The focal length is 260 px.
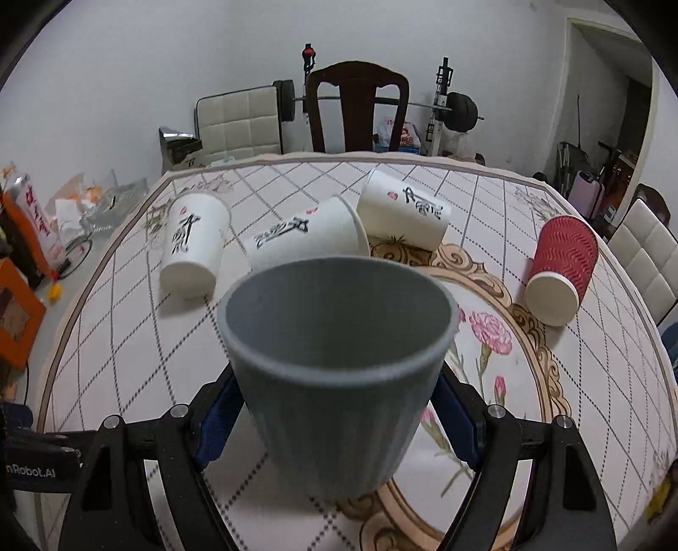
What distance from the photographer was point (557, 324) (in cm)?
18.8

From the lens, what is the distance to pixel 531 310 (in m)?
0.211

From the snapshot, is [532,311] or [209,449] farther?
[532,311]

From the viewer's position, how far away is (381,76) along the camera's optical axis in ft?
2.565

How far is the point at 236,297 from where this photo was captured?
90 millimetres

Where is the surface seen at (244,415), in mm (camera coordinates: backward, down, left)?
(-157, 88, 64)

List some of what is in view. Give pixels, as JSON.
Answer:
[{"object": "grey ribbed cup", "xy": [339, 360]}]

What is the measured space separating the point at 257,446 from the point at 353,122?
1096 mm

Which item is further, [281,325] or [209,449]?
[281,325]

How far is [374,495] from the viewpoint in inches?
4.82

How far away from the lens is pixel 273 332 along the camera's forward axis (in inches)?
4.20

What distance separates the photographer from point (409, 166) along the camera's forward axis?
0.425 metres

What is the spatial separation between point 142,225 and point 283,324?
0.363 m

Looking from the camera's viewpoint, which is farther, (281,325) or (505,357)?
(505,357)

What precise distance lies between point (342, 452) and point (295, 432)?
17 millimetres

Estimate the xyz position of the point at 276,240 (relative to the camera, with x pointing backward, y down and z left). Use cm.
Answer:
(-19.0, -3.5, 4.5)

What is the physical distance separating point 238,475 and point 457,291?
23.7 centimetres

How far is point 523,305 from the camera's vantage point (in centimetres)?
22.1
